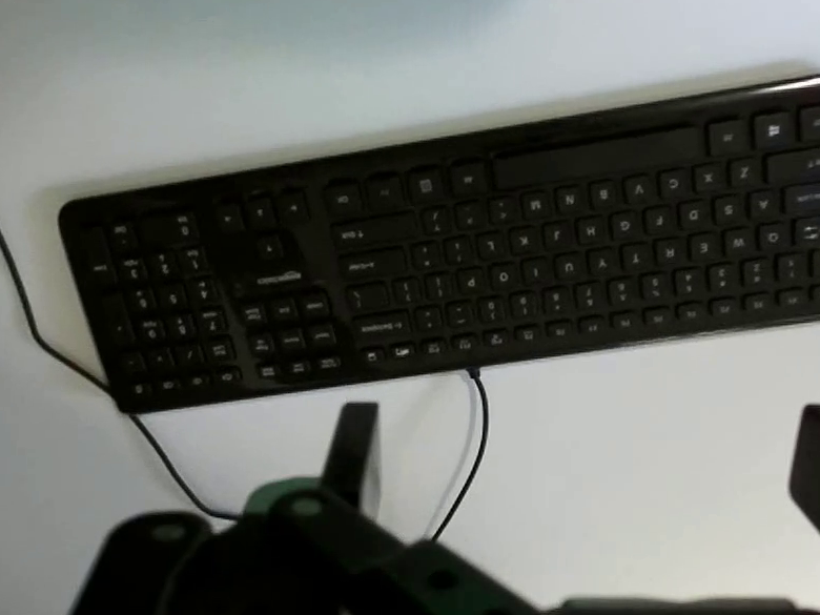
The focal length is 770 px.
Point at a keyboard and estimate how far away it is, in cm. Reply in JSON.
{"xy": [643, 223], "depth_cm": 43.0}
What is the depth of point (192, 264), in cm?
45.3
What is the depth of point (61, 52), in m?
0.424
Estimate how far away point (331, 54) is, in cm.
41.9
